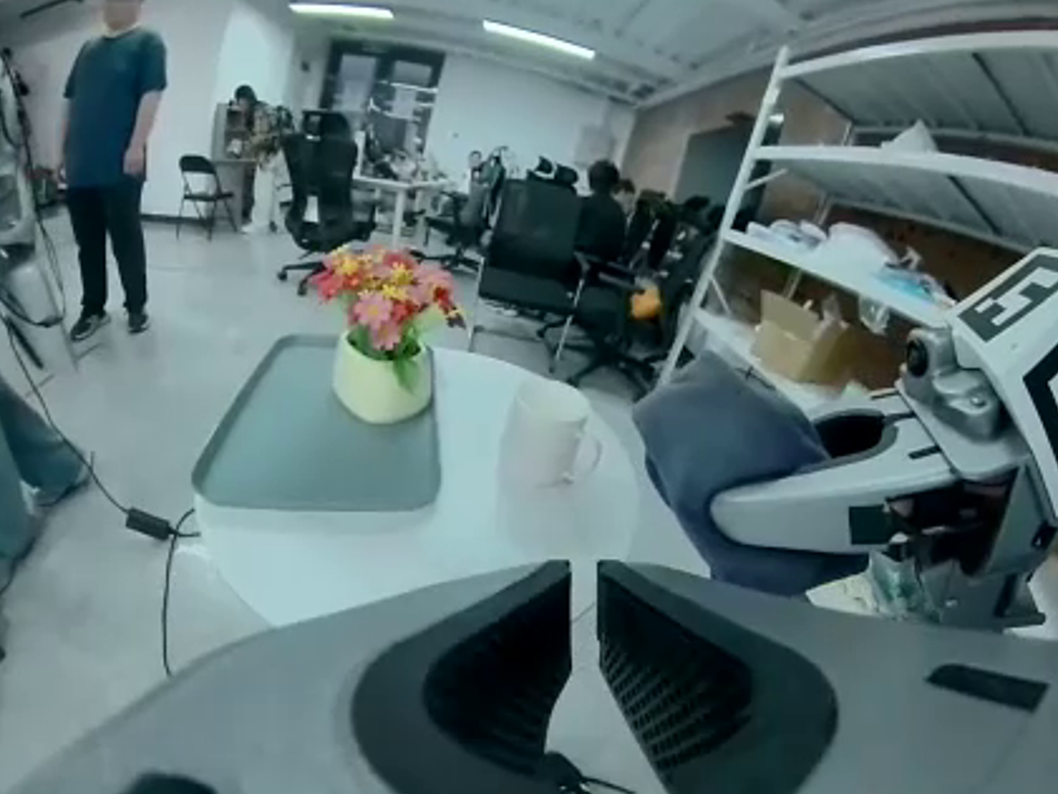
the mug grip opening ... 0.09 m
